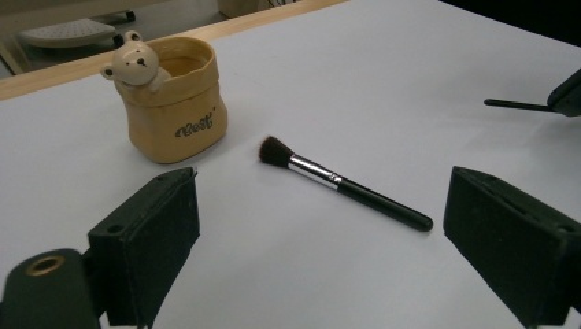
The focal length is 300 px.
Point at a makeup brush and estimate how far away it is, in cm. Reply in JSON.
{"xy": [343, 184], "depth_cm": 23.4}
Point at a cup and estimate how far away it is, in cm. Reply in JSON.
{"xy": [174, 114], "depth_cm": 22.2}
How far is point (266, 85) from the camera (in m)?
0.343
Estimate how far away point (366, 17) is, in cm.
48.9
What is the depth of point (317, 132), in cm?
29.0
